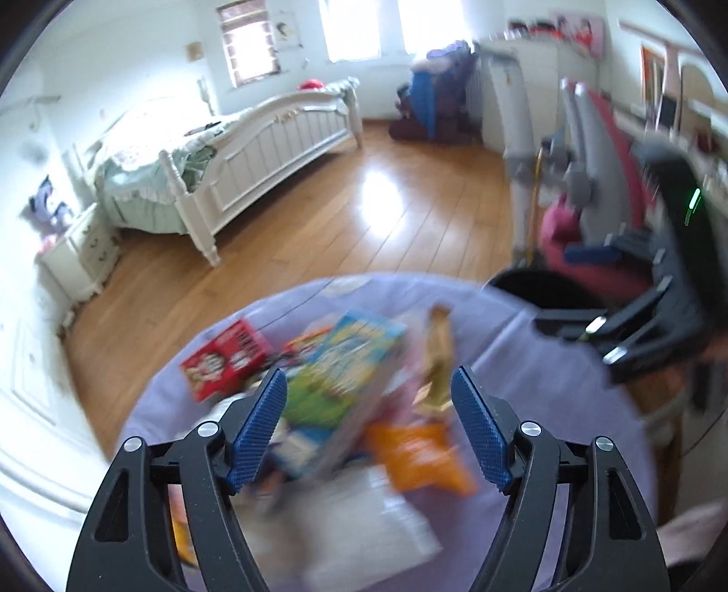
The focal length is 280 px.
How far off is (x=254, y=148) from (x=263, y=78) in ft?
8.436

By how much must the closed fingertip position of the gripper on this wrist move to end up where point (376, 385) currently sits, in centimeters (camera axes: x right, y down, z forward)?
(0.7, 2.1, 5.4)

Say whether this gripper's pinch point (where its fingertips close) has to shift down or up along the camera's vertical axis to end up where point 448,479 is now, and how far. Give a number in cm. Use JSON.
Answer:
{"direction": "down", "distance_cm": 9.4}

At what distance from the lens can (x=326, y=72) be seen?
8.656ft

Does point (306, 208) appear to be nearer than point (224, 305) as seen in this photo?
No

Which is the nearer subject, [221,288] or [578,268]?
[578,268]

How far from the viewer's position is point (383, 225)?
1.402 m

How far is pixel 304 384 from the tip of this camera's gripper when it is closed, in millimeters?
61

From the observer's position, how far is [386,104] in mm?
2744

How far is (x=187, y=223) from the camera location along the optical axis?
115.3 centimetres

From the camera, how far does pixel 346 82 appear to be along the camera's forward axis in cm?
191.7

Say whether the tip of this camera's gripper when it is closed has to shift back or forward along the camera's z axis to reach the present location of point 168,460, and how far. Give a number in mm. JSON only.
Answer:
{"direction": "back", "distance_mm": 74}

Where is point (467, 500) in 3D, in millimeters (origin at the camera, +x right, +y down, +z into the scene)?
(79, 150, 167)

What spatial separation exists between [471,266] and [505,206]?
2.050 feet

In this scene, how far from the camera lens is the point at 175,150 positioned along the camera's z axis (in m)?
1.031

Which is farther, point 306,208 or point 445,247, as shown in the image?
point 306,208

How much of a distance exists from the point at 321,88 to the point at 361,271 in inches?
68.60

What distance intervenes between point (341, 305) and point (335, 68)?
3721 millimetres

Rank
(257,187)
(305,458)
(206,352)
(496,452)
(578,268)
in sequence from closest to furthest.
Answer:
1. (496,452)
2. (305,458)
3. (206,352)
4. (578,268)
5. (257,187)

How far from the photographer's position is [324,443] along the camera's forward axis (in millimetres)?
147

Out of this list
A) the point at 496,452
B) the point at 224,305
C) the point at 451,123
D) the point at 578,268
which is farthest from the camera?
the point at 451,123

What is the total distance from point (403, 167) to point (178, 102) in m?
2.908

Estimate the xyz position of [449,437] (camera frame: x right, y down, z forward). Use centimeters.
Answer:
(6.8, 10.9, 20.4)

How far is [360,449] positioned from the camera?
0.189 m

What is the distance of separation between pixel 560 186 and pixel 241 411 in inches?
26.80

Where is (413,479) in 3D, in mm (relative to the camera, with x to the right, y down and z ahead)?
(34, 125, 171)

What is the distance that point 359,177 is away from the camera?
1.874 m
